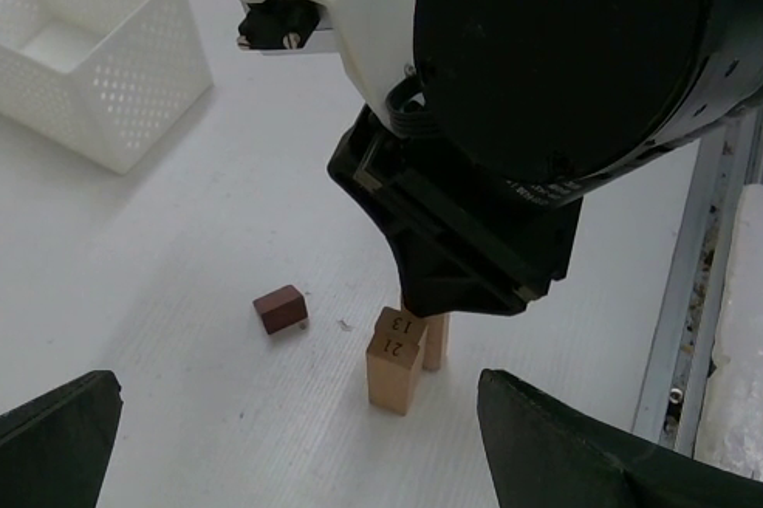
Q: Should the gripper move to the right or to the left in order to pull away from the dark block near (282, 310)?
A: Right
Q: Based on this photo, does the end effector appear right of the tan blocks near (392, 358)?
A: No
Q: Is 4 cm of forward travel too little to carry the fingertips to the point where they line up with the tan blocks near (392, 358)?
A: Yes
